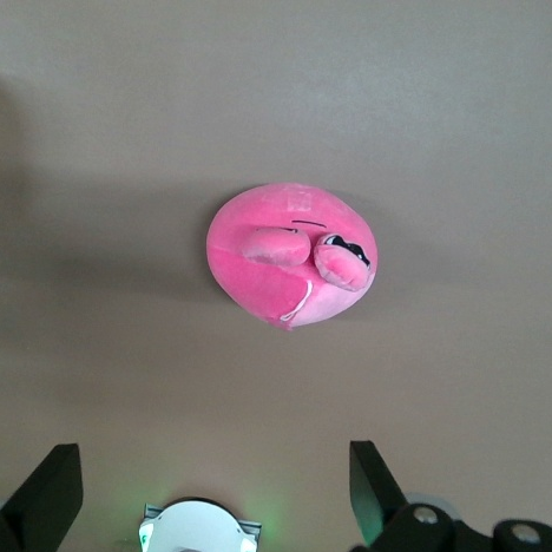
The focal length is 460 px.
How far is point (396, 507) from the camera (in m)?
0.114
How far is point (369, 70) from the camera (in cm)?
50.4
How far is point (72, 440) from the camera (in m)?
0.689
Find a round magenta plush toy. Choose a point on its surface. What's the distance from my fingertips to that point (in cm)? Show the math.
Where the fingertips would meet: pixel (216, 451), depth ≈ 16.4 cm
Round magenta plush toy: pixel (291, 253), depth ≈ 38.6 cm
Ahead = object depth - fingertip depth = 38.6 - 16.4 = 22.2 cm
Right of the fingertips ≈ 4.9 cm
Down from the fingertips ≈ -8.7 cm
Distance = √(ahead² + right² + down²) = √(22.2² + 4.9² + (-8.7)²) = 24.3 cm
